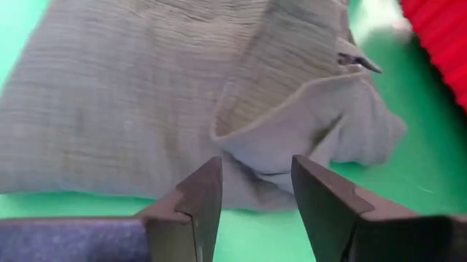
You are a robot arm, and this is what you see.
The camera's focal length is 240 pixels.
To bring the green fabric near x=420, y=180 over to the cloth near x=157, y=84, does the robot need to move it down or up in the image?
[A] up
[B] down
[A]
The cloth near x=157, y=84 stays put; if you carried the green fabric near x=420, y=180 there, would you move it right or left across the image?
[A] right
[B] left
[B]
